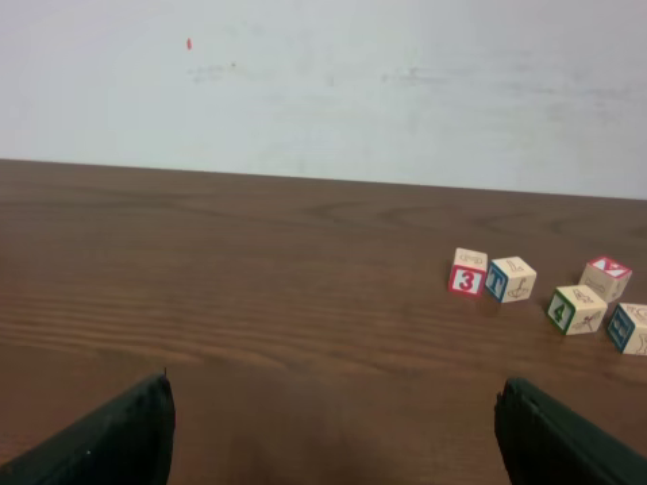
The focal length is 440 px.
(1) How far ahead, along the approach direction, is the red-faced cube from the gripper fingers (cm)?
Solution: 27.3
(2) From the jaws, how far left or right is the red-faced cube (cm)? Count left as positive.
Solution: -24.7
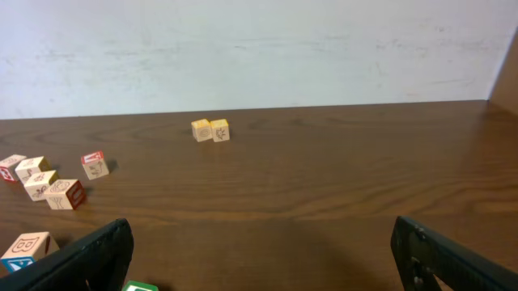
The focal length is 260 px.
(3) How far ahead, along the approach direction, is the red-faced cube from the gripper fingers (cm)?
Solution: 27.8
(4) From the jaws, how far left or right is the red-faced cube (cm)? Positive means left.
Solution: 25.3
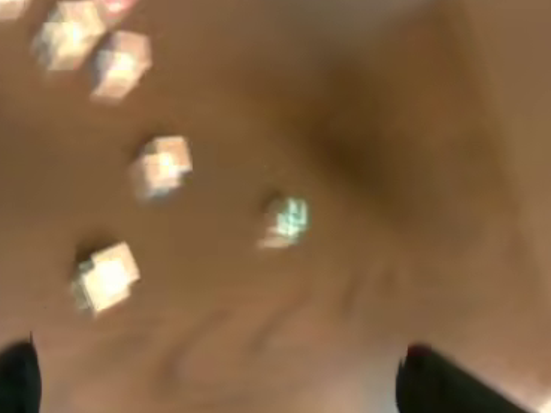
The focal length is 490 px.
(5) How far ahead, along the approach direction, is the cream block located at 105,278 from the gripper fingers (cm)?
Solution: 22.1
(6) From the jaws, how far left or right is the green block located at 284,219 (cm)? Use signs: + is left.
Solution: -6.8
